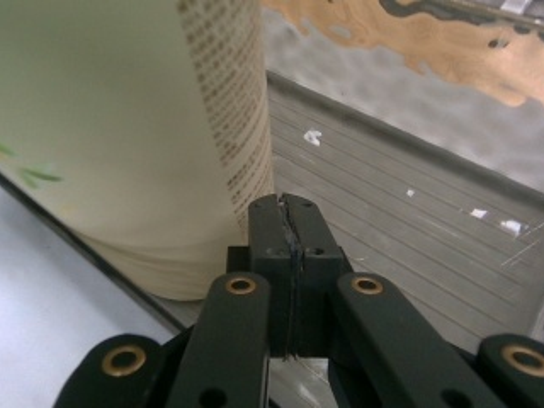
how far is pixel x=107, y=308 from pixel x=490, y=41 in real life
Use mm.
roughly 195 mm
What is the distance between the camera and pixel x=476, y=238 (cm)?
roughly 17.5 cm
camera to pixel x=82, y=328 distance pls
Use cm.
roughly 16.3 cm
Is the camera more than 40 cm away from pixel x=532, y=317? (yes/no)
no
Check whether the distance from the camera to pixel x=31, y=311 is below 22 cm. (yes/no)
yes
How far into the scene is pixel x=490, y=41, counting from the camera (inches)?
roughly 5.7 in
